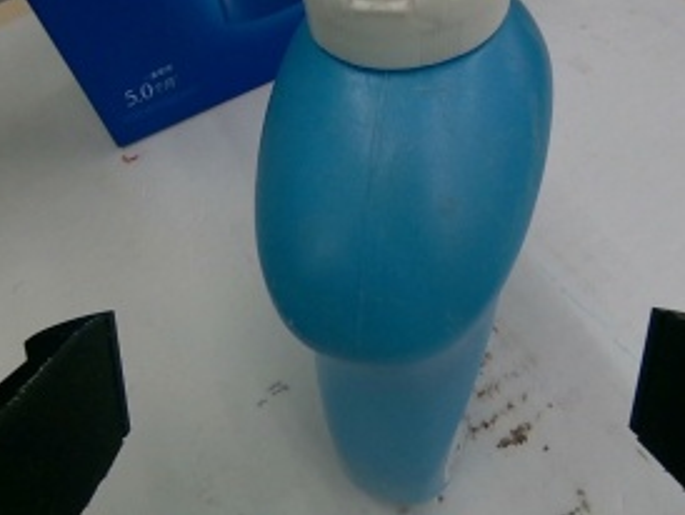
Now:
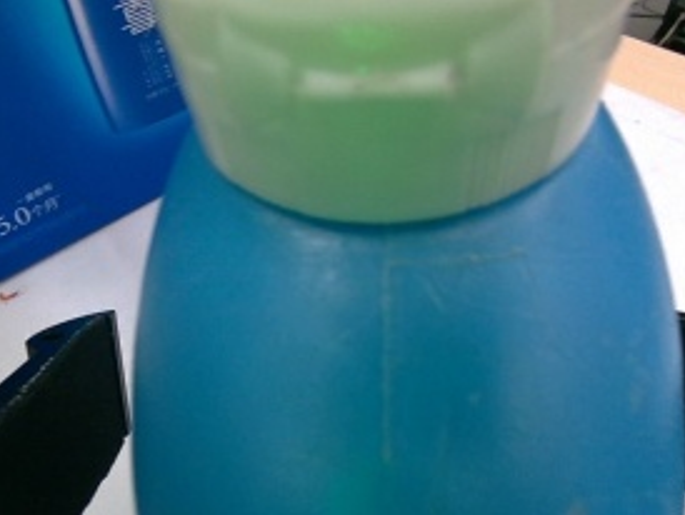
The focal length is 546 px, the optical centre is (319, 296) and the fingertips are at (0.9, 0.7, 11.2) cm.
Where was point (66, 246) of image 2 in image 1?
[178, 121]
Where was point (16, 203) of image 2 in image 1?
[143, 79]
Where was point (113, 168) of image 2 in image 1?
[221, 56]
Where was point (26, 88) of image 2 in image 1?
out of view
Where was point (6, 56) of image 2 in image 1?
out of view
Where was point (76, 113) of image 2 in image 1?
[197, 4]
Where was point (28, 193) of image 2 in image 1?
[153, 71]
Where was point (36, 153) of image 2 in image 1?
[164, 38]
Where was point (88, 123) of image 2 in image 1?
[207, 16]
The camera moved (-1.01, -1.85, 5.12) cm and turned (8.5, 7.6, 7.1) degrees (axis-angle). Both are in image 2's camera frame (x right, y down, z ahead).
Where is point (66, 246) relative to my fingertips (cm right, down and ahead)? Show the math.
In image 1: (178, 121)
Lens distortion: small
Corrected for the turn = (178, 121) rotated by (-8.5, -7.6, -7.1) degrees = (88, 224)
Shift in x = 88 - 66 = 22 px
Pixels from centre = 88 - 319 = -231 px
Depth = (focal length × move right - pixels from centre × move ahead) / shift = (546 × (-1.01) - (-231) × 5.12) / 22 = (-551.46 - (-1182.72)) / 22 = 631.26 / 22 = 28.7 cm
Right of the camera ≈ -13.4 cm
Down from the camera ≈ -2.7 cm
From the fingertips = (right, down, depth) - fingertips = (-13.4, -2.7, 28.7) - (0.9, 0.7, 11.2) = (-14.3, -3.4, 17.5) cm
Between the fingers? no
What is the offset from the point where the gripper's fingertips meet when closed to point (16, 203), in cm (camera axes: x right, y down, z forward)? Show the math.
In image 1: (143, 79)
Lens distortion: small
Corrected for the turn = (143, 79) rotated by (-8.5, -7.6, -7.1) degrees = (48, 187)
Shift in x = 48 - 16 = 32 px
Pixels from centre = 48 - 319 = -271 px
Depth = (focal length × move right - pixels from centre × move ahead) / shift = (546 × (-1.01) - (-271) × 5.12) / 32 = (-551.46 - (-1387.52)) / 32 = 836.06 / 32 = 26.1 cm
Right of the camera ≈ -14.6 cm
Down from the camera ≈ -4.5 cm
From the fingertips = (right, down, depth) - fingertips = (-14.6, -4.5, 26.1) - (0.9, 0.7, 11.2) = (-15.5, -5.2, 14.9) cm
Between the fingers? no
